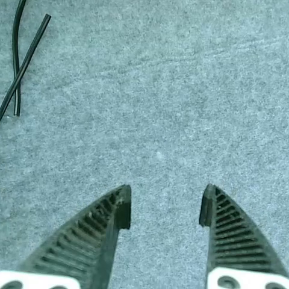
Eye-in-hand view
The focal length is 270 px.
The spot at x=100, y=55 is at a depth of twelve inches.
Looking at the spot at x=10, y=257 and the spot at x=108, y=246, the camera sits closer to the spot at x=108, y=246.
The estimated distance from the spot at x=130, y=132 to the spot at x=236, y=258 is nine inches.
The depth of the spot at x=114, y=114 is twelve inches.
The z-distance from the camera to the spot at x=175, y=223 is twelve inches.
